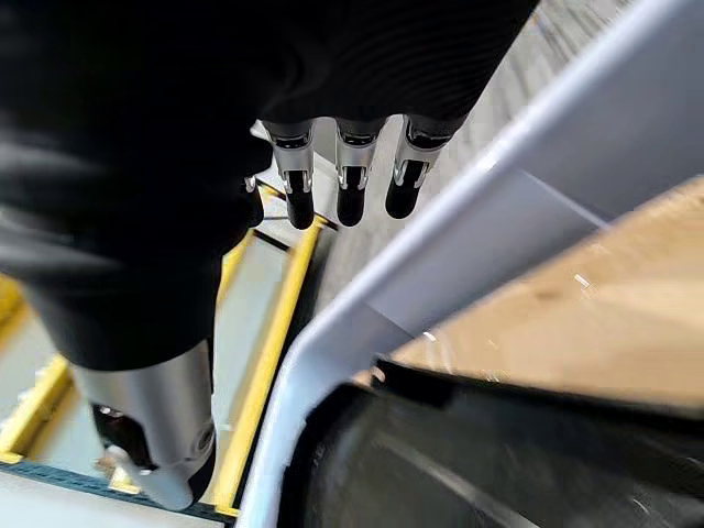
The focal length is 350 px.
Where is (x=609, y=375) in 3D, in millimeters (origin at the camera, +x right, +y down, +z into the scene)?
(124, 43, 157)

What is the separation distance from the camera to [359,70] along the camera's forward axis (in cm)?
6.9

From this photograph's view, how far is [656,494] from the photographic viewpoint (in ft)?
0.404

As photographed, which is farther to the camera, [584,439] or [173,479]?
[584,439]

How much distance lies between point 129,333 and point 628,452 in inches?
6.96

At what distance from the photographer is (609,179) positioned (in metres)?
0.191

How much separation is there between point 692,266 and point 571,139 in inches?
3.21

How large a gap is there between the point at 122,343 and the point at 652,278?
20.8 cm

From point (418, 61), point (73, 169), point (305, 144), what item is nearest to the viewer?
point (73, 169)

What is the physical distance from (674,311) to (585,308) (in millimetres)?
34

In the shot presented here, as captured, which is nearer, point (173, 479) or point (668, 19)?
point (173, 479)

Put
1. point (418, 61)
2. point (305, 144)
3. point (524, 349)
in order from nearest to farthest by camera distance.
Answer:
point (418, 61)
point (305, 144)
point (524, 349)

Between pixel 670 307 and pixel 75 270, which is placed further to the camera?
pixel 670 307

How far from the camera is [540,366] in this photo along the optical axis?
0.600 feet

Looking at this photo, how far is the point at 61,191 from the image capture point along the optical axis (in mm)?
49

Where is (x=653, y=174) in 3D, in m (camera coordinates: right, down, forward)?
(0.169, -0.057, 0.184)

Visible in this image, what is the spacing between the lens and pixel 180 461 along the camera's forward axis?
81mm

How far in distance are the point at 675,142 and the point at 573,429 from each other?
5.98 inches

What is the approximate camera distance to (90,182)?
0.160 ft

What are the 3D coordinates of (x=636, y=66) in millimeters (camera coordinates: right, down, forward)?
(137, -98, 157)

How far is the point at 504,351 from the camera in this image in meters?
0.203

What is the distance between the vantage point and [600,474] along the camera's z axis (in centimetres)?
13.9
